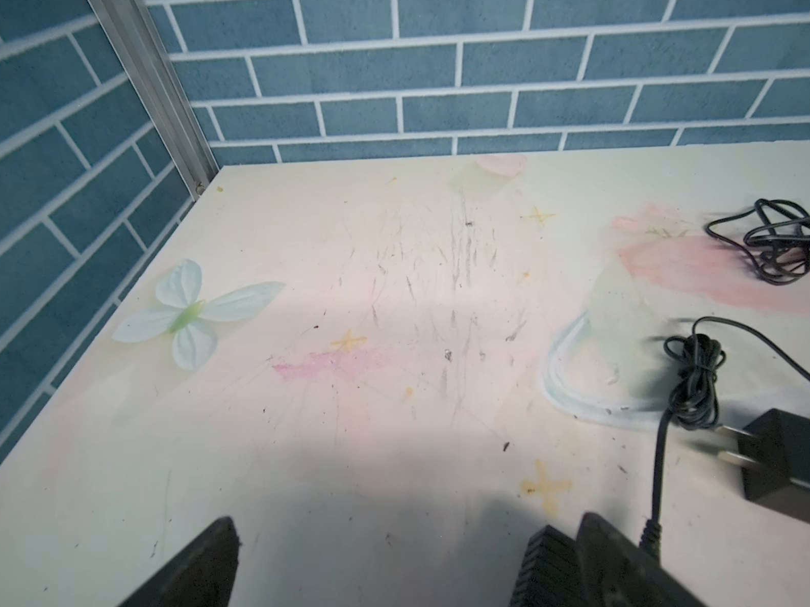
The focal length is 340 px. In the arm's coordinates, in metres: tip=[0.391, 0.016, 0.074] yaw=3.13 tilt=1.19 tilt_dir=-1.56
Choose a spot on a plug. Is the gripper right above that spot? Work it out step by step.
Plug: pixel (786, 446)
Where the gripper would land: (408, 575)
Gap right in the image ≈ 0.162 m
Gap up in the image ≈ 0.037 m
Image right, in the arm's axes = (cos(yaw), sin(yaw)) = (cos(3.13), sin(3.13)) = (-1.000, 0.012)
Image up, in the arm's axes = (-sin(yaw), cos(yaw)) = (-0.012, -1.000)
Move = gap right * image right + gap up * image up = 0.162 * (-1.000, 0.012) + 0.037 * (-0.012, -1.000) = (-0.162, -0.035) m
New position = tip + move = (0.391, 0.016) + (-0.162, -0.035) = (0.229, -0.019) m
Length of the move = sqrt((-0.162)^2 + (-0.035)^2) = 0.166 m
Lined up (within 0.02 m)? 0.166 >= 0.02, so no
